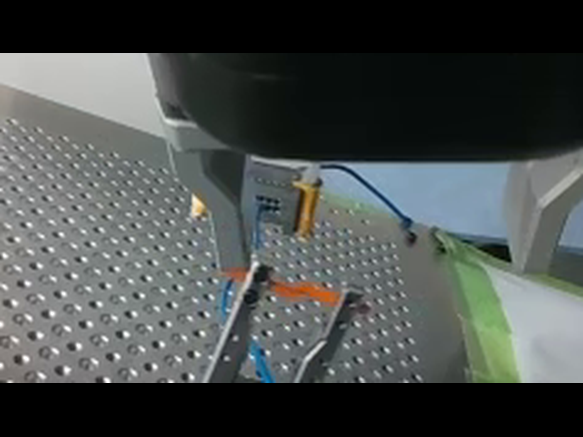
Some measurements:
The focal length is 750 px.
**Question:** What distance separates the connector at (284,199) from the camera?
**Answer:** Approximately 37.3 cm.

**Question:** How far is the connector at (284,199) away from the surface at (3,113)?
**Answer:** Approximately 32.9 cm.

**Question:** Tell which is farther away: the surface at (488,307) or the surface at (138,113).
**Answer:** The surface at (138,113).

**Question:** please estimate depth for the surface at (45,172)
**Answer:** Approximately 54.2 cm.

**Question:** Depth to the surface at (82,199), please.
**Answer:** Approximately 52.6 cm.

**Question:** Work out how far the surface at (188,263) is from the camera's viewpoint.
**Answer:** Approximately 49.8 cm.

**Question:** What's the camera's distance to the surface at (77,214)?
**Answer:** Approximately 50.7 cm.

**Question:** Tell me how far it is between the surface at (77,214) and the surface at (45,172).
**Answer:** Approximately 5.6 cm.

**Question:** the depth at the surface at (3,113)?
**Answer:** Approximately 60.3 cm.

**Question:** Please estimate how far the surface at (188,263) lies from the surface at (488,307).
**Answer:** Approximately 24.6 cm.

